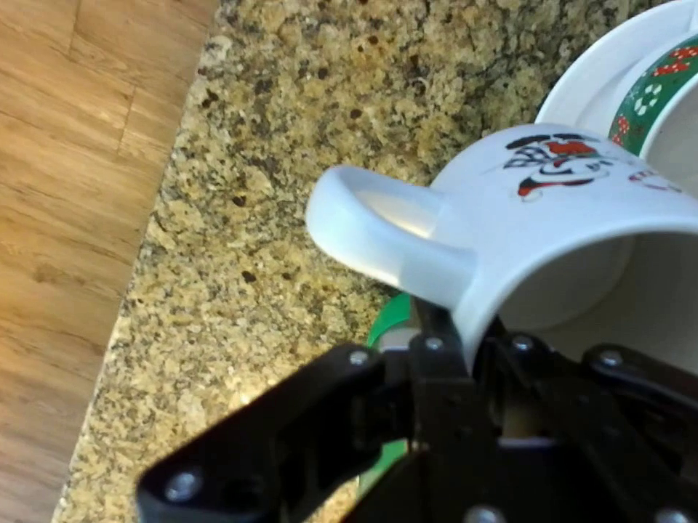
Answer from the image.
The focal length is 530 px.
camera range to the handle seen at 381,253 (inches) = 6
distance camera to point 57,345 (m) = 1.51
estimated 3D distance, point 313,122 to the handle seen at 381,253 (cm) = 22
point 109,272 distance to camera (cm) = 139
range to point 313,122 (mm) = 348
